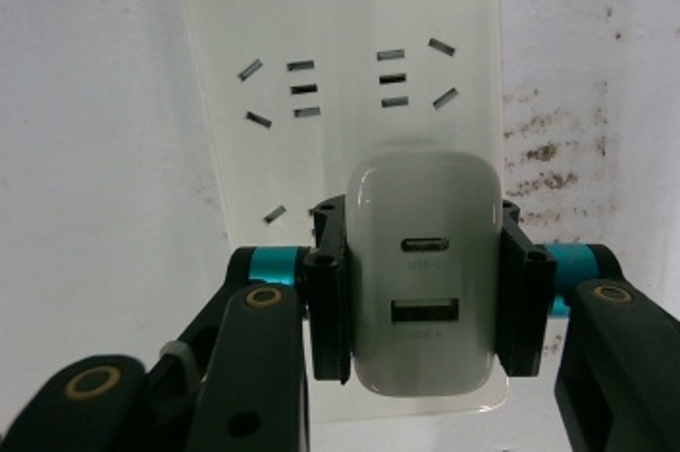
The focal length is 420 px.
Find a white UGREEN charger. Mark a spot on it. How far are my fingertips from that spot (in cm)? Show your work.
Where the fingertips would meet: pixel (404, 262), depth ≈ 11.2 cm
White UGREEN charger: pixel (424, 202), depth ≈ 9.0 cm
Ahead = object depth − fingertip depth = 9.0 − 11.2 = -2.2 cm
Right of the fingertips ≈ 0.3 cm
Down from the fingertips ≈ -1.4 cm
Distance = √(ahead² + right² + down²) = √((-2.2)² + 0.3² + (-1.4)²) = 2.6 cm
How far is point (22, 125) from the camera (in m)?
0.150
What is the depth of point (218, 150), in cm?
12.2
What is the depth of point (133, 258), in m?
0.163
